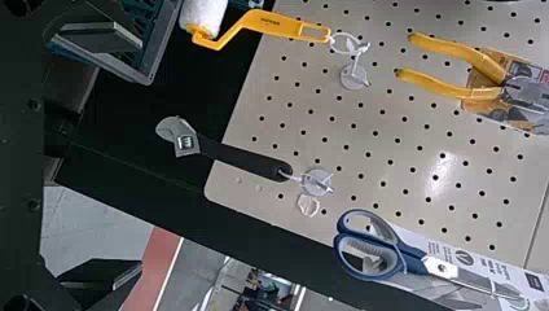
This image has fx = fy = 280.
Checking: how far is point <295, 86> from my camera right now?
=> Approx. 15 inches
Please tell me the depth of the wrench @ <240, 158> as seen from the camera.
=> Approx. 11 inches
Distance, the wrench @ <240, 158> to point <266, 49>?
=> Approx. 7 inches
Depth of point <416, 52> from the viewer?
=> Approx. 14 inches
